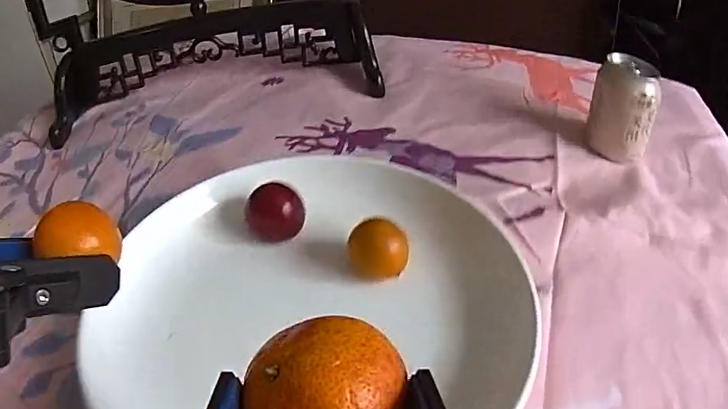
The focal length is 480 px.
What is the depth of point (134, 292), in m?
0.28
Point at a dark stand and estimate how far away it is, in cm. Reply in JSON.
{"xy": [311, 32], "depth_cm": 52.0}
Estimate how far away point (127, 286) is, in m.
0.28
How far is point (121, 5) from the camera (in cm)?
124.8
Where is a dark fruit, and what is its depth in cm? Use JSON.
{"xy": [272, 213], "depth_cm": 30.7}
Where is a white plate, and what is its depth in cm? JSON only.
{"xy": [202, 293], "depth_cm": 29.7}
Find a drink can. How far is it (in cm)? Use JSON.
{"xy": [629, 85], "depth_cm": 33.5}
